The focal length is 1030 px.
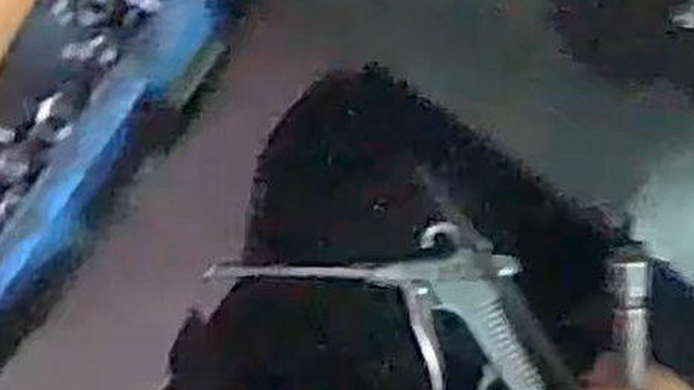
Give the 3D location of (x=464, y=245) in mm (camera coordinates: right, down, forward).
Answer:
(68, 29, 591)

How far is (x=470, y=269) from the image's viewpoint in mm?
579

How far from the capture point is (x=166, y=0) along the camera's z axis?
2.152 feet

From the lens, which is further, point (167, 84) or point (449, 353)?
point (167, 84)

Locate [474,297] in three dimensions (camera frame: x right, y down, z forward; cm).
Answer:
(7.2, 5.8, 57.8)

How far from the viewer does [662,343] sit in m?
0.571

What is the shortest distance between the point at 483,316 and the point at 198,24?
0.258 metres

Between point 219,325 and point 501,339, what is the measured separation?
6.76 inches

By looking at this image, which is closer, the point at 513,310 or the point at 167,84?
the point at 513,310

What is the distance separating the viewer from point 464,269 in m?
0.580

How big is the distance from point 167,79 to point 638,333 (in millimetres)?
414

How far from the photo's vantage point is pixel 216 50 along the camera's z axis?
0.680 m

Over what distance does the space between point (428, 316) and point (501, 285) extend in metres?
0.045

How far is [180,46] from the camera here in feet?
2.157

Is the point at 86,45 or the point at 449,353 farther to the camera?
the point at 86,45

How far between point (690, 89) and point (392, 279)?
20.2 centimetres

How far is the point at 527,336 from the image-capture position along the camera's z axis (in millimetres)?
575

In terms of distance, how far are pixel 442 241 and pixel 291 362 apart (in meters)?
0.112

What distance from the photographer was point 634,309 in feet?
1.029

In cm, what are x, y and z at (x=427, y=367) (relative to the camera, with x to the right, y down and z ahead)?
(4.5, 9.7, 57.8)

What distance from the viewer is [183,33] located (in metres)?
0.657
